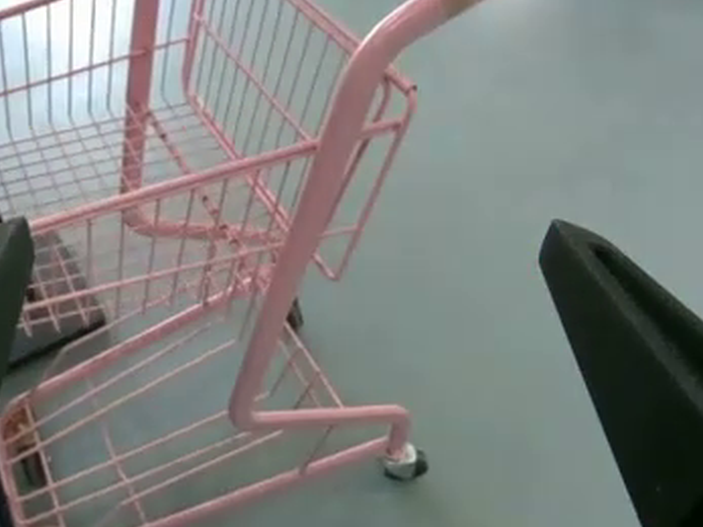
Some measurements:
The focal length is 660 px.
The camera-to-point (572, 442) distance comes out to 1.267 m.
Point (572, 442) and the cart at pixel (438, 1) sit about 0.994 m from each other.
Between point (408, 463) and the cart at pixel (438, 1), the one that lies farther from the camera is point (408, 463).
